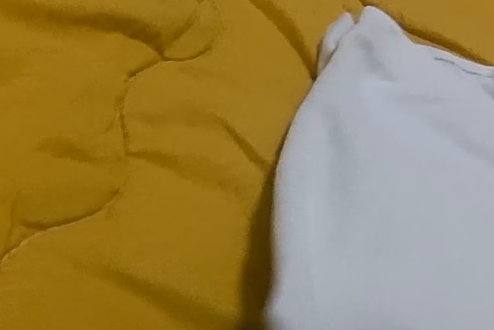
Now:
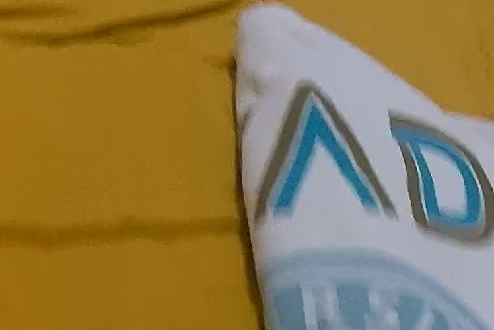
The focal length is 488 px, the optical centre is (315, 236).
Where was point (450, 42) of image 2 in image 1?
out of view
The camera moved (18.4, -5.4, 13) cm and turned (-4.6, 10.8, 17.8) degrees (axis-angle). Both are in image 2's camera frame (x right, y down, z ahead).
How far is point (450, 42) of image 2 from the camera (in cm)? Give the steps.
In image 1: out of view, so can't triangulate
Estimated depth ≈ 47.4 cm
